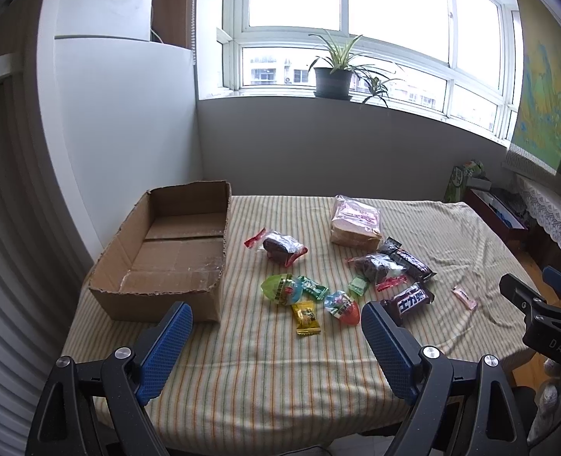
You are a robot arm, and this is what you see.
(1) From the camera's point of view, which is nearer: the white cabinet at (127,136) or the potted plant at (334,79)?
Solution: white cabinet
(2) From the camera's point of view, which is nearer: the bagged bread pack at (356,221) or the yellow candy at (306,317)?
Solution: yellow candy
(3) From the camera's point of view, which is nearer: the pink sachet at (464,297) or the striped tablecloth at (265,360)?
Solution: striped tablecloth
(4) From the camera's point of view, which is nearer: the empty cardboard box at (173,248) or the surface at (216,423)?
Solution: surface at (216,423)
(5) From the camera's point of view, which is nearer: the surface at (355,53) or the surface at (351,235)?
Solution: surface at (351,235)
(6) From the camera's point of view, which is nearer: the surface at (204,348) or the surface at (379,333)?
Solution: surface at (379,333)
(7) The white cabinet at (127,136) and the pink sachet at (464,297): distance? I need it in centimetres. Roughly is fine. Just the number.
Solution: 66
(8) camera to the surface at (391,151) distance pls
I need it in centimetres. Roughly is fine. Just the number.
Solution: 84
